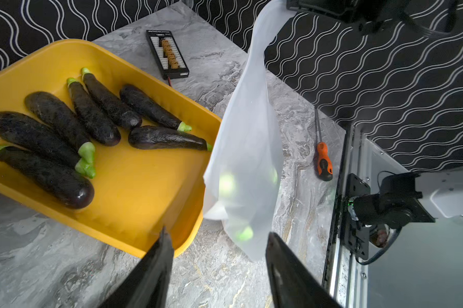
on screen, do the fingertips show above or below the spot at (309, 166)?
Below.
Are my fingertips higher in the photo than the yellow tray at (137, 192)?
No.
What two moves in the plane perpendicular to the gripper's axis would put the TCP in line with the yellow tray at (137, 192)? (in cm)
14.6 cm left / 11.9 cm down.
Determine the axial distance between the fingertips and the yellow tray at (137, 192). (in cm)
17.6 cm.
